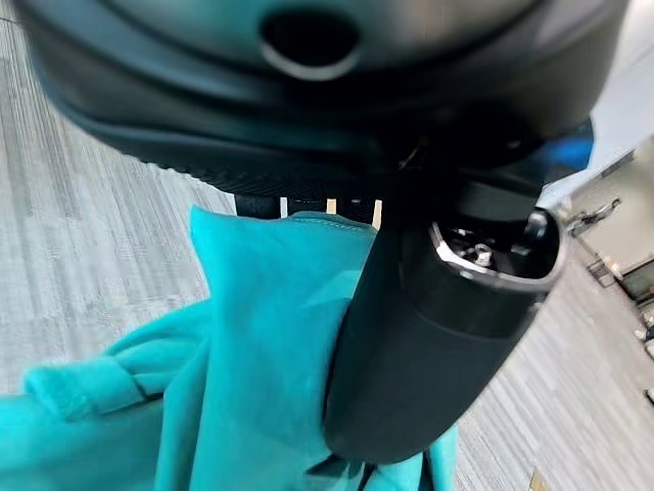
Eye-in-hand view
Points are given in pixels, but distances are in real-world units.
The estimated distance from the spot at pixel (134, 279) to the spot at pixel (521, 288) is 793 mm.
Out of the spot at pixel (134, 279) and the spot at pixel (591, 142), the one further from the camera is the spot at pixel (134, 279).
The camera is separated from the spot at pixel (231, 169) by 64 mm.
The spot at pixel (521, 288) has a depth from the camera of 52 mm.
